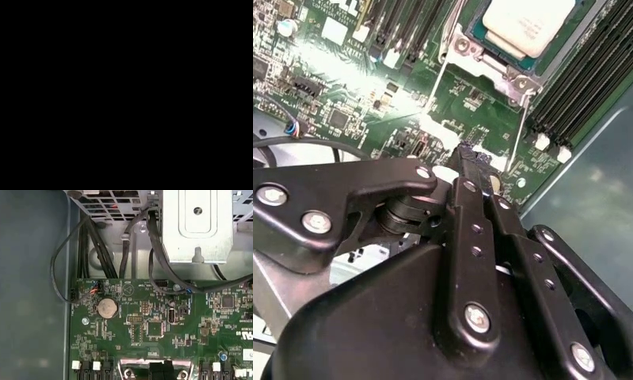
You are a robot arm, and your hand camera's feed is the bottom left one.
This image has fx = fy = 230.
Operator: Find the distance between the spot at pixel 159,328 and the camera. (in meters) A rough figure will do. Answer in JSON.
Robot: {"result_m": 0.24}
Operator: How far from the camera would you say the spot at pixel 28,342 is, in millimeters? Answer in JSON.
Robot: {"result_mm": 180}
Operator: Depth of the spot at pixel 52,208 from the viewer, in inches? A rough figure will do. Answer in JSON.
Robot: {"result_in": 8}
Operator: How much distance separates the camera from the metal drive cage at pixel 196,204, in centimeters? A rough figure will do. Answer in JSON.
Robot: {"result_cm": 15}
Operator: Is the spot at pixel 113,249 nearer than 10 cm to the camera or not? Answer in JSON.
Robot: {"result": false}
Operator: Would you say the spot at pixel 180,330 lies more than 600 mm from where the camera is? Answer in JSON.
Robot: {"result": false}
